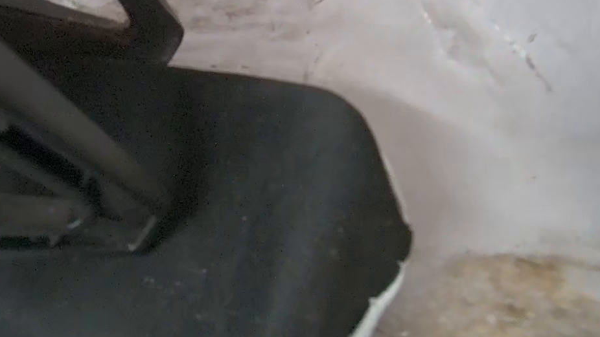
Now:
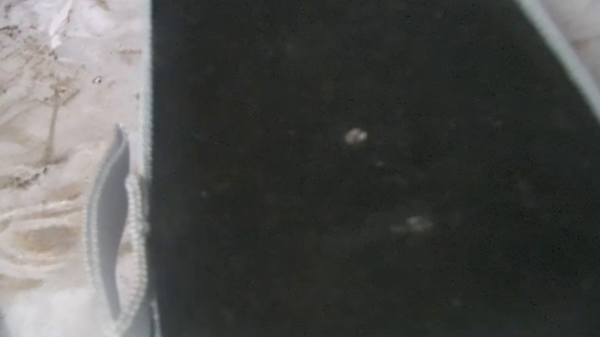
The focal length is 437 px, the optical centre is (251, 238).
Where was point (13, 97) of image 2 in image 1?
out of view
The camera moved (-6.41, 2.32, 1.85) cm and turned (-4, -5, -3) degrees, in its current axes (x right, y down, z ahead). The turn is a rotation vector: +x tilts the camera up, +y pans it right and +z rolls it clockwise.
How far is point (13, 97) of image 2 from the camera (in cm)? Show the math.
In image 1: out of view, so can't triangulate
Depth by eye ≈ 18.2 cm
